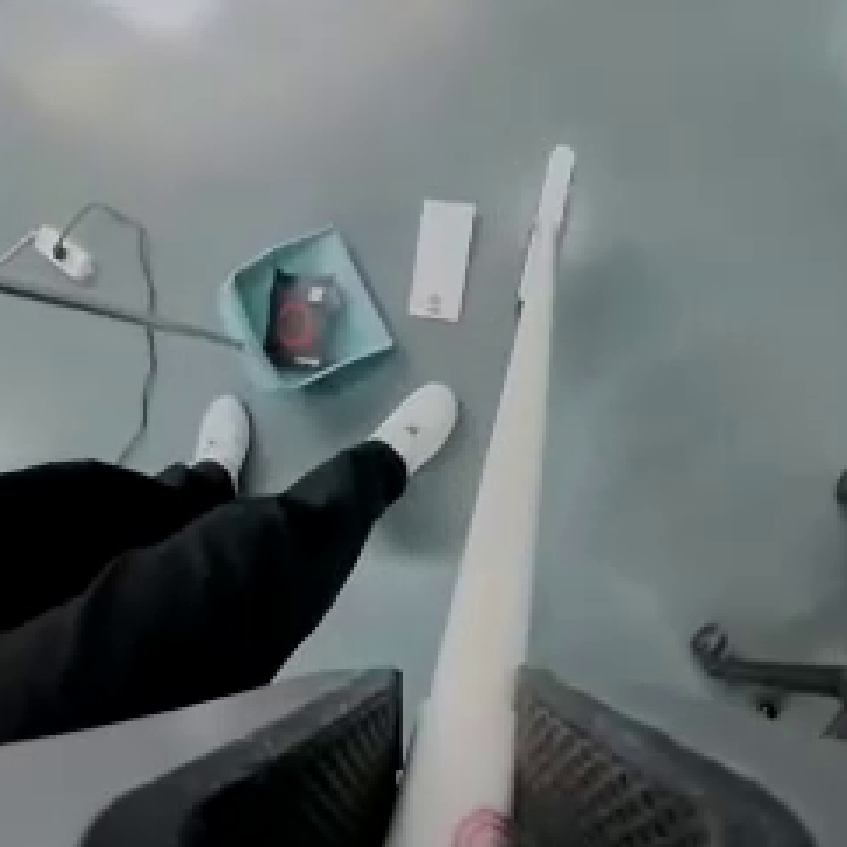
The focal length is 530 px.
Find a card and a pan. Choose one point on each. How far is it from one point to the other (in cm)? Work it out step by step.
Card: pixel (446, 253), depth ≈ 92.0 cm
Pan: pixel (302, 306), depth ≈ 93.4 cm
Difference in the image plane ≈ 27.6 cm
Depth difference = 93.4 - 92.0 = 1.4 cm
Total distance = √(difference in the image plane² + depth difference²) = √(27.6² + 1.4²) = 27.6 cm
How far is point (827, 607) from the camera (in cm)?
88.5
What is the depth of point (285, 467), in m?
1.013
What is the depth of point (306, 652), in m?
1.056
